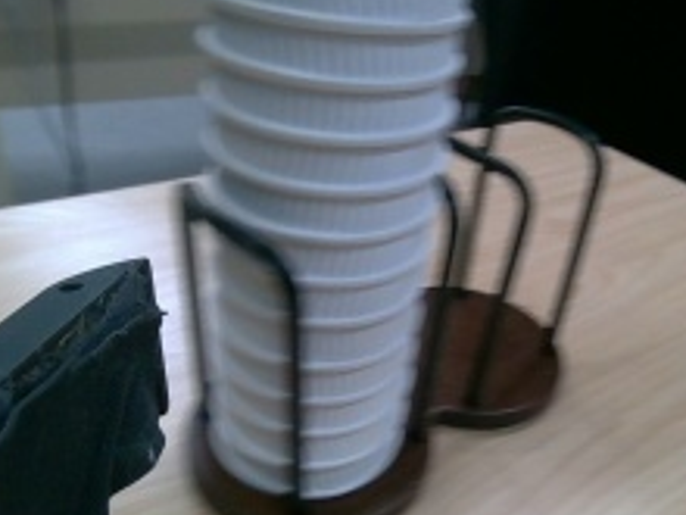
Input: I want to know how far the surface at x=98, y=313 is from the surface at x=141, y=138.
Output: From the surface at x=98, y=313 to the surface at x=141, y=138 it is 2.265 m.
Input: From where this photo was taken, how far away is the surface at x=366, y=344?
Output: Looking through the camera, the surface at x=366, y=344 is about 0.232 m away.
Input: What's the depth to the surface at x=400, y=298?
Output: As far as I can tell, the surface at x=400, y=298 is 0.230 m from the camera.
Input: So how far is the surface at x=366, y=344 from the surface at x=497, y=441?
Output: Between the surface at x=366, y=344 and the surface at x=497, y=441, the distance is 0.118 m.
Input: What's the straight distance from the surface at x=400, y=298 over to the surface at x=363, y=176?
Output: Straight-line distance, the surface at x=400, y=298 to the surface at x=363, y=176: 0.052 m.
